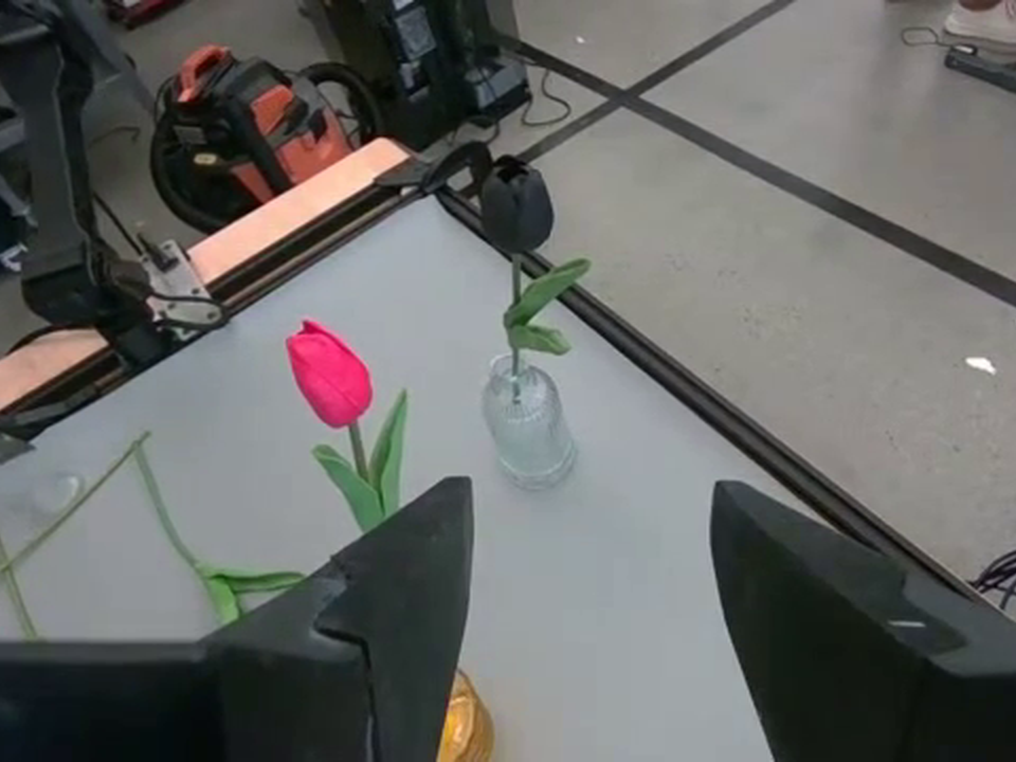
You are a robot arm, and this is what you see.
- Which half of the picture would contain the pink bloom, left or right, after a flip that keeps the top and bottom edges where they are?
(A) right (B) left
- (A) right
- Would tapping the pink bloom from the right move it closer to the middle of the image?
(A) no (B) yes
- (A) no
